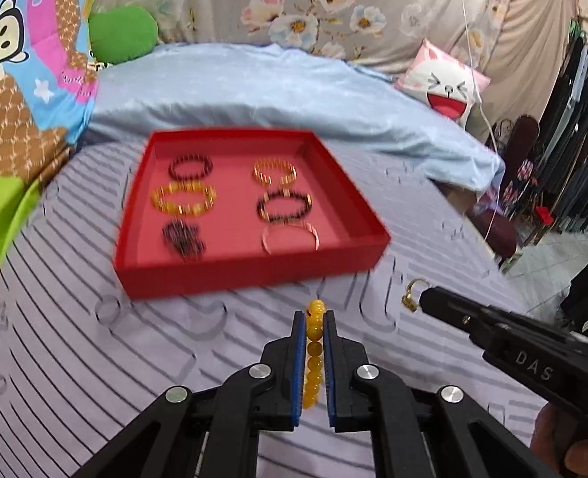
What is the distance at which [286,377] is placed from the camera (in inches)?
2.96

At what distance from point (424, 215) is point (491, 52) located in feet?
4.197

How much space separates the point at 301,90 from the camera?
63.1cm

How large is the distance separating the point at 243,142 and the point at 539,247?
314.7 cm

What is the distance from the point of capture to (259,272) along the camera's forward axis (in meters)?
0.220

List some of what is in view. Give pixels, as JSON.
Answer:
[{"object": "lilac striped bedsheet", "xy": [70, 359]}, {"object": "yellow amber-like beaded bracelet", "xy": [315, 350]}]

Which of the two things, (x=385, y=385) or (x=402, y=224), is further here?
(x=402, y=224)

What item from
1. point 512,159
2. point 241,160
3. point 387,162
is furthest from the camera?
point 512,159

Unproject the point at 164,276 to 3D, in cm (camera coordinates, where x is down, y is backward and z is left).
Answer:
(2.8, -19.1, 10.0)

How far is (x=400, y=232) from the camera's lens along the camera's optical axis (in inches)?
13.22

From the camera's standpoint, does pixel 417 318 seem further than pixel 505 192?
No

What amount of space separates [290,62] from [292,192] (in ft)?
2.825

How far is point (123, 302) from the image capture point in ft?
0.657

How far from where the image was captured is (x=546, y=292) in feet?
5.043

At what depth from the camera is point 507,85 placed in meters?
0.928

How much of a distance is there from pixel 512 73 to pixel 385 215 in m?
1.394

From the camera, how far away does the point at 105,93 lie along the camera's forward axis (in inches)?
17.48

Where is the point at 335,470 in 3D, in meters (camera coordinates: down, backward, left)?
(0.163, -0.139, -0.026)
